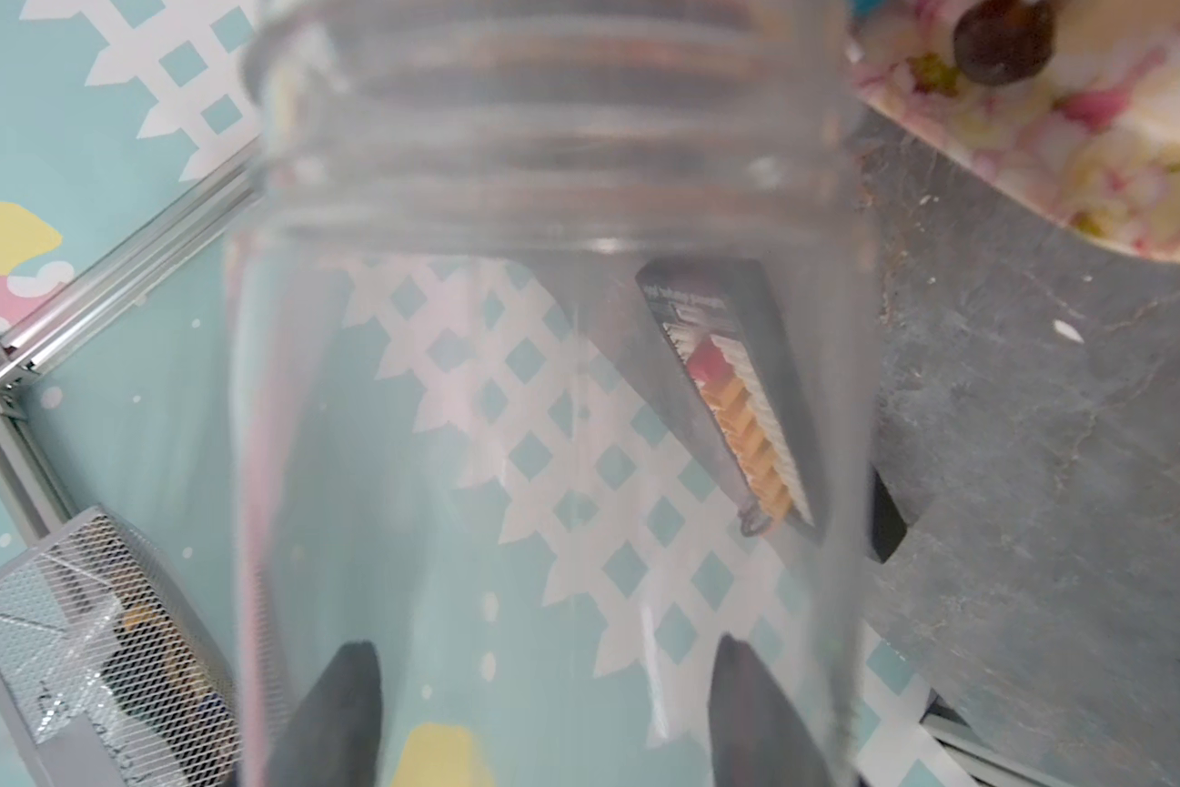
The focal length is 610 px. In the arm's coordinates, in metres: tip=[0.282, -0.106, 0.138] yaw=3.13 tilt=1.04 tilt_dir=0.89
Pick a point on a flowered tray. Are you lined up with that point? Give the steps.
Flowered tray: at (1140, 144)
Where the gripper would land if lowered vertically: (1001, 154)
Error right in the picture ≈ 0.013 m
Error up in the picture ≈ 0.021 m
Picture right, in the arm's axes = (cos(yaw), sin(yaw)) = (cos(3.13), sin(3.13)) = (-1.000, 0.012)
Picture up, in the arm's axes = (-sin(yaw), cos(yaw)) = (-0.012, -1.000)
Move = error right × picture right + error up × picture up = 0.013 × (-1.000, 0.012) + 0.021 × (-0.012, -1.000) = (-0.013, -0.021) m
New position = tip + move = (0.282, -0.106) + (-0.013, -0.021) = (0.269, -0.127) m
Length of the move = √((-0.013)² + (-0.021)²) = 0.025 m
Lined up (within 0.02 m)? 0.025 ≥ 0.02, so no
